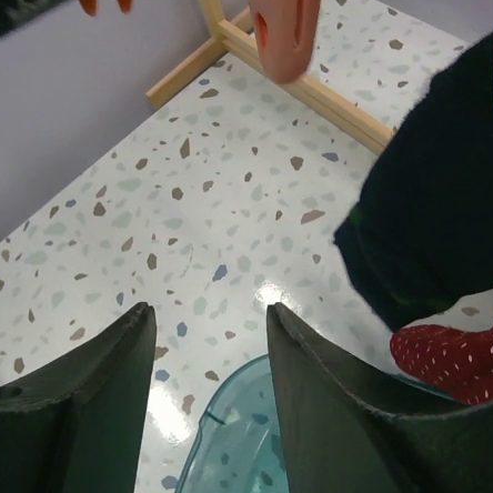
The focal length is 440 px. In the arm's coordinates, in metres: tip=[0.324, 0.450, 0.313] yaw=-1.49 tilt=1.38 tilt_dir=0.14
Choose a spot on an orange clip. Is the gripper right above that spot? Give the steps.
Orange clip: at (284, 11)
Where the gripper would land: (300, 424)
Offset right in the picture ≈ 0.038 m, after correcting for the viewing angle (in raw pixels, the point is left of the landing spot)
Offset up in the picture ≈ 0.087 m
Picture right, in the arm's axes = (cos(yaw), sin(yaw)) = (cos(-1.49), sin(-1.49)) = (0.081, -0.997)
Picture up, in the arm's axes = (-sin(yaw), cos(yaw)) = (0.997, 0.081)
Move = offset right * picture right + offset up * picture up = 0.038 * (0.081, -0.997) + 0.087 * (0.997, 0.081) = (0.090, -0.031) m
Target = tip + move = (0.324, 0.450) + (0.090, -0.031) = (0.414, 0.419) m
Distance to move = sqrt(0.090^2 + (-0.031)^2) = 0.095 m
Lined up (within 0.02 m)? 0.095 >= 0.02, so no
